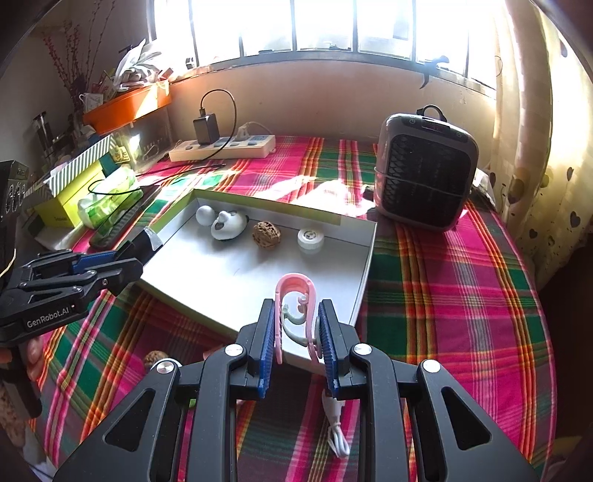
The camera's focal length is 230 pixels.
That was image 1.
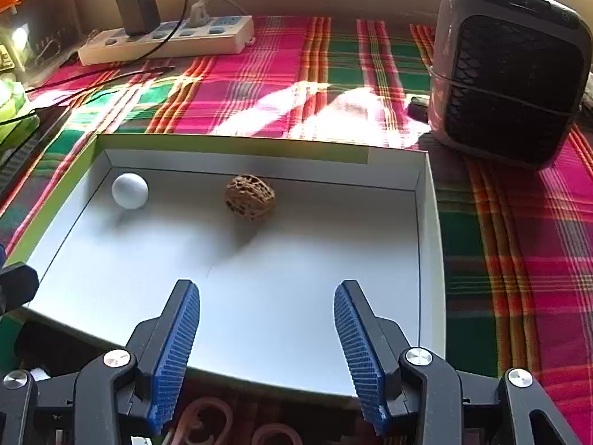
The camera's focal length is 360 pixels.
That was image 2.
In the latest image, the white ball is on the left.
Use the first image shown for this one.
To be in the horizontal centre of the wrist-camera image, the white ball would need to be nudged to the right.
